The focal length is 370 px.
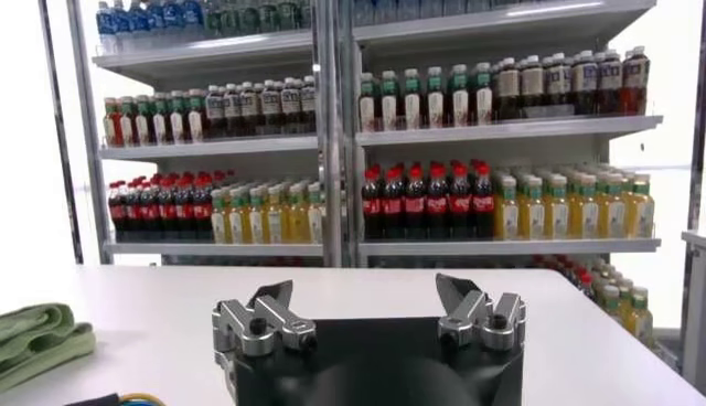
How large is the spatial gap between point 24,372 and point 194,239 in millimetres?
960

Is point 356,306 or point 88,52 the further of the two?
point 88,52

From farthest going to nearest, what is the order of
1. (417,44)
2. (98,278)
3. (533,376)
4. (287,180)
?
(287,180), (417,44), (98,278), (533,376)

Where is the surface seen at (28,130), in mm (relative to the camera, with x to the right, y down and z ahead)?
(-1963, -457, 2166)

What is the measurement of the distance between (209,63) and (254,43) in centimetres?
28.2

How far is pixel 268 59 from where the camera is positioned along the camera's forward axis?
135.2 centimetres

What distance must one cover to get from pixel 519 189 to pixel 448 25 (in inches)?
21.85

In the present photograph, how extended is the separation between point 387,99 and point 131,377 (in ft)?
3.31

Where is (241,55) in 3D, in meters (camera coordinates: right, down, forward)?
(-0.418, -0.545, 1.311)

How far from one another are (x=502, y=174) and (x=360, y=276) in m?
0.75

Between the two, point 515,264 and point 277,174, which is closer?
point 515,264

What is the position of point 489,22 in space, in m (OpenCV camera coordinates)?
(0.402, -0.561, 1.105)

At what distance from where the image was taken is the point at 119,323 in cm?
54.1

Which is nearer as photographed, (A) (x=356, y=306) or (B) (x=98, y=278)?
(A) (x=356, y=306)

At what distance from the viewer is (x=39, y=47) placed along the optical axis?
210.3 centimetres

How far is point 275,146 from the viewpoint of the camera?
1.23 metres

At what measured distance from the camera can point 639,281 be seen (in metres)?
1.43

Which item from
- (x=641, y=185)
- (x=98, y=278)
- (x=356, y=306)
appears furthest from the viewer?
(x=641, y=185)

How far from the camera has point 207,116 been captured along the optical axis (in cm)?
130.0

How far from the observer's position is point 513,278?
64.4 cm

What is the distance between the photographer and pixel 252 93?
1.27 metres

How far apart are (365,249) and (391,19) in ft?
2.43

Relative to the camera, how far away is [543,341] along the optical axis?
1.448ft
